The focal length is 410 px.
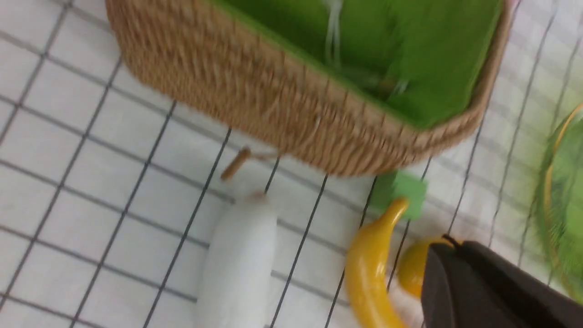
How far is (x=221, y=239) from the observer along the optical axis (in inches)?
12.48

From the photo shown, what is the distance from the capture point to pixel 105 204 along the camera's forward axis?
31.6 centimetres

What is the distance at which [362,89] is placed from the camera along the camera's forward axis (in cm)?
37.2

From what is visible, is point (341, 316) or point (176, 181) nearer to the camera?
point (176, 181)

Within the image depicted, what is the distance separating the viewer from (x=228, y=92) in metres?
0.28

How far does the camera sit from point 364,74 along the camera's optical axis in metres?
0.38

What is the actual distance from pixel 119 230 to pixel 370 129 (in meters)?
0.20

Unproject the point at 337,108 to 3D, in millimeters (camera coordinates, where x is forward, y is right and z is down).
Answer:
(253, 26, -37)

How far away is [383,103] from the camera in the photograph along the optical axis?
36.1cm

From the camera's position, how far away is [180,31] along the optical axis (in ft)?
0.76

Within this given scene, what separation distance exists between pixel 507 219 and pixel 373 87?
221mm

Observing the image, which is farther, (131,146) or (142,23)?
(131,146)

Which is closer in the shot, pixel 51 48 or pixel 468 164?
pixel 51 48

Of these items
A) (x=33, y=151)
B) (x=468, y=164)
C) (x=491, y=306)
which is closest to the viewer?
(x=491, y=306)

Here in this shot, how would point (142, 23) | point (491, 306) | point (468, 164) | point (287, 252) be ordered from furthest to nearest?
point (468, 164)
point (287, 252)
point (142, 23)
point (491, 306)

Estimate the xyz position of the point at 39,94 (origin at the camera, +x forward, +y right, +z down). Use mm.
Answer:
(304, -188, -55)

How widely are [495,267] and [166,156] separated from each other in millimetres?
281

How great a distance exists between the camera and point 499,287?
0.09m

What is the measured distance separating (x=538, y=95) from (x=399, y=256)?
0.26 m

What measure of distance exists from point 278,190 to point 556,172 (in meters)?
0.34

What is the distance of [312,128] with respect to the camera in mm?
274

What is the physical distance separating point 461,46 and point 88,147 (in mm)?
289

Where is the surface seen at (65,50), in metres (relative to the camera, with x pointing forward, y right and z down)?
(0.311, -0.173, -0.089)
